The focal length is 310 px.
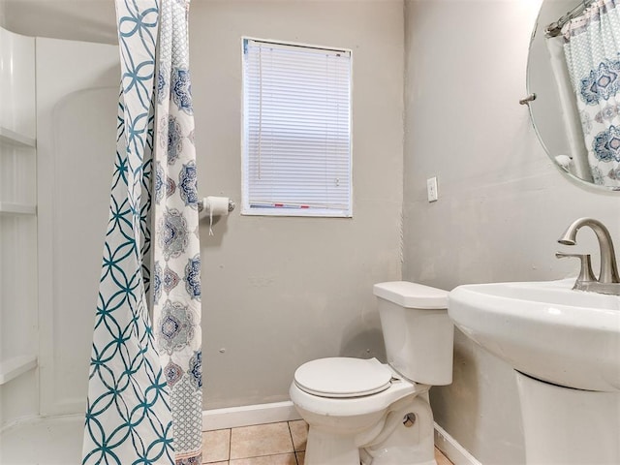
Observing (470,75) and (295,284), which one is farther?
(295,284)

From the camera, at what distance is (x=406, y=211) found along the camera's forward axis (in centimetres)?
166

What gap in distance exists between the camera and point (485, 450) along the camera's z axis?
1.11 m

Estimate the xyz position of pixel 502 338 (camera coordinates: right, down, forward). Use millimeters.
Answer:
(340, 188, 551)

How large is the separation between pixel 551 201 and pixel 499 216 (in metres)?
0.19

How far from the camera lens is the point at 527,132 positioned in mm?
991

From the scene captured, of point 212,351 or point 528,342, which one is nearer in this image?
point 528,342

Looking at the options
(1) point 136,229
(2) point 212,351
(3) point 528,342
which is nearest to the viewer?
(3) point 528,342

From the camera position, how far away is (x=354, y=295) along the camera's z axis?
164cm

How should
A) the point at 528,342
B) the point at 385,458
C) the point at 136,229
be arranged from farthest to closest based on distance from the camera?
the point at 385,458 > the point at 136,229 > the point at 528,342

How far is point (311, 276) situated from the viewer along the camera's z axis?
1.60 m

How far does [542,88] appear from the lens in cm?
95

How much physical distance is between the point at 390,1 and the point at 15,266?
216 cm

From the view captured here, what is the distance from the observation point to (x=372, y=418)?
3.53ft

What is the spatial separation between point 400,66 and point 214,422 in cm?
205

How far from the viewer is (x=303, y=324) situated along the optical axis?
1.59 meters

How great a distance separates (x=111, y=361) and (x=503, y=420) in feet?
3.93

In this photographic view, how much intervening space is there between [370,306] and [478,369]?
0.59 metres

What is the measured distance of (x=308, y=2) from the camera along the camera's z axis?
1575mm

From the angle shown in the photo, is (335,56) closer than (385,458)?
No

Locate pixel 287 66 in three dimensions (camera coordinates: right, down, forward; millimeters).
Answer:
(-116, -844, 1582)

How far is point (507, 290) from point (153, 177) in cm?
100

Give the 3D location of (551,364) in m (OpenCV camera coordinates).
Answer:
(0.40, 0.22, 0.52)
